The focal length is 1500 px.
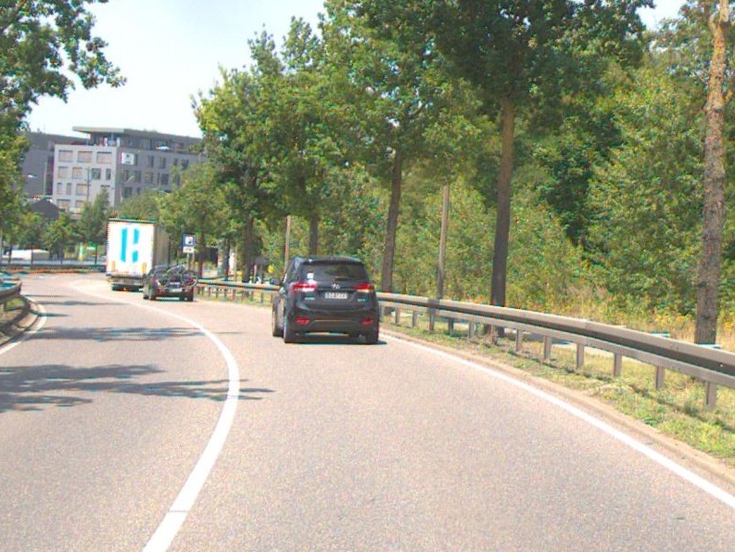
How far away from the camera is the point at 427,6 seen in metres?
27.5

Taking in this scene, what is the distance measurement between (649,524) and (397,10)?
1909 cm

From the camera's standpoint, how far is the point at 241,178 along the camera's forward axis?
214ft

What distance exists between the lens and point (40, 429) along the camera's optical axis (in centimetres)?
1399

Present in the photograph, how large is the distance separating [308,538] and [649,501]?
2485 mm

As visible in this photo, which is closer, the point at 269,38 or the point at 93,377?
the point at 93,377

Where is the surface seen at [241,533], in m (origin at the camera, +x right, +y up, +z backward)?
(-0.72, -1.42, -8.74)

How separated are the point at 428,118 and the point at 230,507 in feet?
107

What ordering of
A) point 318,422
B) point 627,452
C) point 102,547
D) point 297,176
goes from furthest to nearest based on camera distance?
point 297,176 > point 318,422 > point 627,452 > point 102,547

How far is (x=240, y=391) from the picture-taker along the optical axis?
17.6m

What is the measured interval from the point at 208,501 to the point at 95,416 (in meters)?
5.54

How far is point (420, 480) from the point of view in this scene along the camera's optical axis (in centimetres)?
1072

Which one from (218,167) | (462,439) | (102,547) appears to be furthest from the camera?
(218,167)

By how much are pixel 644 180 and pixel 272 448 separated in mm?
30513

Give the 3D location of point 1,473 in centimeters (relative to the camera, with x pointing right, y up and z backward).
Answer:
(-266, -137, -1118)

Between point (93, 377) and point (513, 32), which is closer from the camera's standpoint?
point (93, 377)

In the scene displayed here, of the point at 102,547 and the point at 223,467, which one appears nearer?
the point at 102,547

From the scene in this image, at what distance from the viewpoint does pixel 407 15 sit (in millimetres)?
27228

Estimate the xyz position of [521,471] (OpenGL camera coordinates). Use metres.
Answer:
(1.16, -1.40, -11.24)

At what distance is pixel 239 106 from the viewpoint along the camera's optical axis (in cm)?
5260

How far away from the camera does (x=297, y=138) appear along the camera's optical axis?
53759 mm

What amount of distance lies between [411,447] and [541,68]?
16541mm

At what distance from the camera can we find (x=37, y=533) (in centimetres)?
870
